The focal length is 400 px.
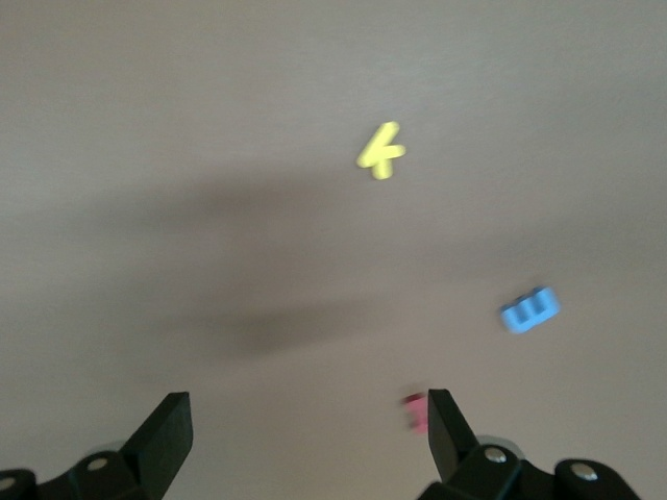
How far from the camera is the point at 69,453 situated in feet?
1.049

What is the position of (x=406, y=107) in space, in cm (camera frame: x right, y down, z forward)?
(4.7, -9.5, 26.6)

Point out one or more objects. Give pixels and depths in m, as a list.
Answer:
- dark red letter (418, 411): 0.318 m
- yellow letter (379, 153): 0.265 m

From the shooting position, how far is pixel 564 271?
300 mm

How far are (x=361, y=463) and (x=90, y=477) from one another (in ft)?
0.908

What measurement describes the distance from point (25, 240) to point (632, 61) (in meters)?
0.428

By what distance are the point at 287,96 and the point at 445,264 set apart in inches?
6.30

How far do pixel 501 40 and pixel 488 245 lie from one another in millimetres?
136

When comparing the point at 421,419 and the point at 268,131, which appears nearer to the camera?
the point at 268,131

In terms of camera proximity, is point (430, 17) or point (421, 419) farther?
point (421, 419)

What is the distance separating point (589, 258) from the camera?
0.977 ft

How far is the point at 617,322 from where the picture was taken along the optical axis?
312 millimetres

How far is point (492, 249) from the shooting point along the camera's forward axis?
0.293 meters

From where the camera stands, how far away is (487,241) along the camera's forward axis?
29.1 centimetres

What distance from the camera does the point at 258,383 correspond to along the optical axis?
12.26 inches

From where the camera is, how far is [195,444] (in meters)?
0.322

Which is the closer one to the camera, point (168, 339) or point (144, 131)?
point (144, 131)

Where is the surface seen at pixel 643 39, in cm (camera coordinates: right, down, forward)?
(20.1, -13.9, 26.1)
